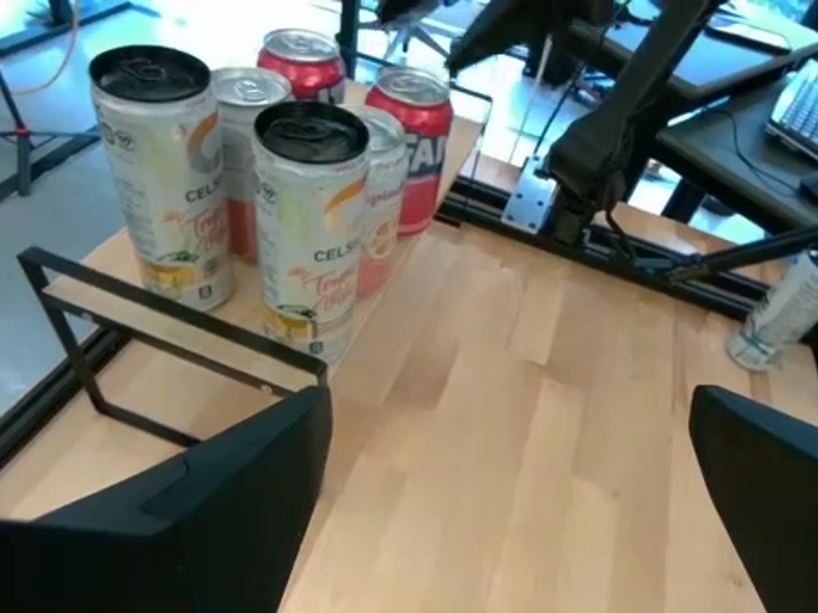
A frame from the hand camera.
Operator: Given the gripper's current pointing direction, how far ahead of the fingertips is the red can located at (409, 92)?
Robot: 310 millimetres along the approach axis.
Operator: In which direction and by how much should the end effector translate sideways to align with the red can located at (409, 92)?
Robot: About 42 millimetres left, I think.
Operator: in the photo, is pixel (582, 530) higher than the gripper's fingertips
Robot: No.
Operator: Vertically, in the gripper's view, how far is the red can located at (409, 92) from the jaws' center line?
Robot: You need 68 millimetres up.
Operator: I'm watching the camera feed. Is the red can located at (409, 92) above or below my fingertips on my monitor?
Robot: In the image, the red can located at (409, 92) is above the fingertips.
